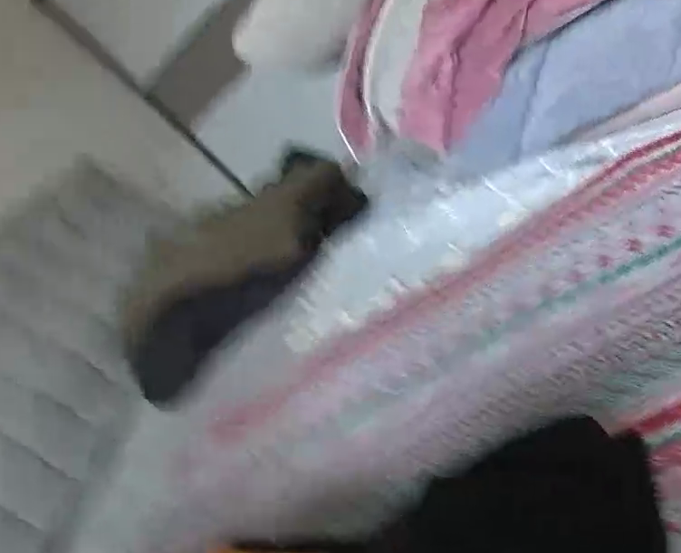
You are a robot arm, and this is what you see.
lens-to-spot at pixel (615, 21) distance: 36.2cm
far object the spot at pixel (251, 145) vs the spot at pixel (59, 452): The spot at pixel (251, 145)
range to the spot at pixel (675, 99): 35.8cm
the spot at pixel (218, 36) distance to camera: 205.5cm
